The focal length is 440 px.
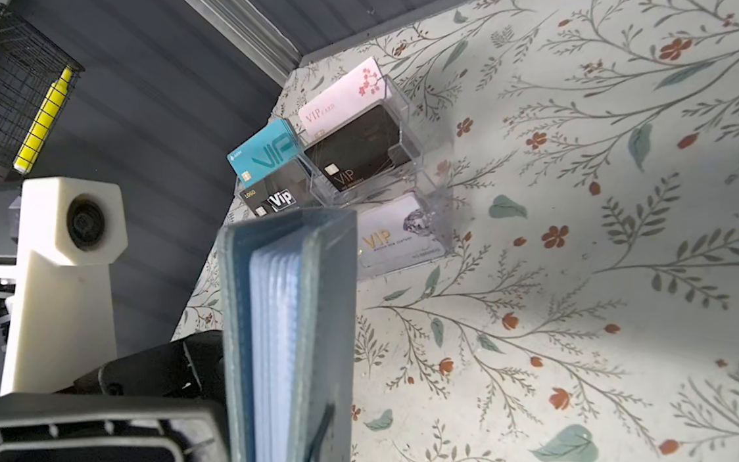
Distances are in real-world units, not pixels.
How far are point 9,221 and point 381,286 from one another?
0.291 metres

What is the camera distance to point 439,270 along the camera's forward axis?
0.367 m

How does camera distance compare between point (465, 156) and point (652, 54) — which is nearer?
point (652, 54)

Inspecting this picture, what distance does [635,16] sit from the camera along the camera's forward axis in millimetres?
359

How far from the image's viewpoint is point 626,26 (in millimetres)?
358

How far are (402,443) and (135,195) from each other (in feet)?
1.756

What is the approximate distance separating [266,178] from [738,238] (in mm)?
336

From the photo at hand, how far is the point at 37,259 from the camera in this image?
0.495 ft

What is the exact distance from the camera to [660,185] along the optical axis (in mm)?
292

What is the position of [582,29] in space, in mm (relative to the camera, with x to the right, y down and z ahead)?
(160, -143, 384)

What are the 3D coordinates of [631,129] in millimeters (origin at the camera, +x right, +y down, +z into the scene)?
(165, -59, 320)

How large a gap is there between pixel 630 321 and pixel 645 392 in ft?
0.121

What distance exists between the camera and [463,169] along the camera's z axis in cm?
40.0

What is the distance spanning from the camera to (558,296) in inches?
11.74

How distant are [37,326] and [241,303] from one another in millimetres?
119

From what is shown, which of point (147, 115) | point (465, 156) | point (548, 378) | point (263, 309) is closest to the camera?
point (263, 309)

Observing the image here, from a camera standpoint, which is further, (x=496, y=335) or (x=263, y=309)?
(x=496, y=335)

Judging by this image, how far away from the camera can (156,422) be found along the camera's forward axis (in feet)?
0.330

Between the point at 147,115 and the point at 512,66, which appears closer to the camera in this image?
the point at 512,66

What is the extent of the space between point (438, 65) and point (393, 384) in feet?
1.016

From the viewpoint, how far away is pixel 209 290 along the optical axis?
61.4cm

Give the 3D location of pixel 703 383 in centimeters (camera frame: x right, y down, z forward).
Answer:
(15.9, 7.1, 23.5)

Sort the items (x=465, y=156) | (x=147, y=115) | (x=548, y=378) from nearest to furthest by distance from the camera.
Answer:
(x=548, y=378) < (x=465, y=156) < (x=147, y=115)
